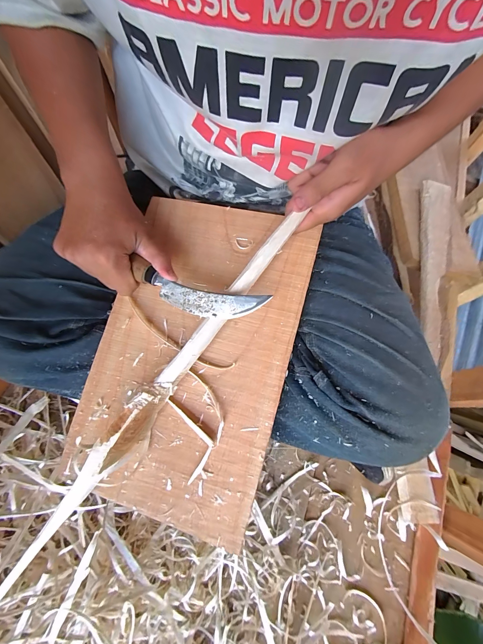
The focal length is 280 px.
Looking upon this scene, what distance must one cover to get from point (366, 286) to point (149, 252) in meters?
0.230

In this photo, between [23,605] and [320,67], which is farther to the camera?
[23,605]

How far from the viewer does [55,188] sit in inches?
16.76

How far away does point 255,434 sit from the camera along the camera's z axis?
0.860 ft

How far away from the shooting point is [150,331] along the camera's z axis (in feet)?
0.977

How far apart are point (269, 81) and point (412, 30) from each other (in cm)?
9.3

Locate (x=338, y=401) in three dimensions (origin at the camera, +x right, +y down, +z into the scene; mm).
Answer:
(87, 72, 249)

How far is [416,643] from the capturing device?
0.345 meters

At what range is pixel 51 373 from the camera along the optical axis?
30.1cm

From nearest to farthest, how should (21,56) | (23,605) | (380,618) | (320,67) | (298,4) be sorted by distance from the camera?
1. (298,4)
2. (320,67)
3. (21,56)
4. (23,605)
5. (380,618)

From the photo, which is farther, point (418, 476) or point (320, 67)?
point (418, 476)

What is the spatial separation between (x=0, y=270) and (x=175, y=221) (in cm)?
19.0

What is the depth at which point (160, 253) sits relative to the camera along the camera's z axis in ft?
0.876

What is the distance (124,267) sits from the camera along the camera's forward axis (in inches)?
10.28

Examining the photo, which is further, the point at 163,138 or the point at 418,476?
the point at 418,476

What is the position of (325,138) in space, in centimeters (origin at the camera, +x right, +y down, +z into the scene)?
(7.1, -15.5, 23.3)

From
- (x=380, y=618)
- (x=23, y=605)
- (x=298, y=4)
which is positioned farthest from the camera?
(x=380, y=618)

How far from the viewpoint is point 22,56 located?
25.4 centimetres

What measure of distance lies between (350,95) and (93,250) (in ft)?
0.797

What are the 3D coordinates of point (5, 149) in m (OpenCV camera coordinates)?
(-0.295, -0.216, 0.345)

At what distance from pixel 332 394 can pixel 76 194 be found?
0.307 metres

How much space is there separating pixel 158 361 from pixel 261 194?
0.217 metres

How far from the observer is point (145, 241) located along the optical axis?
0.878 ft
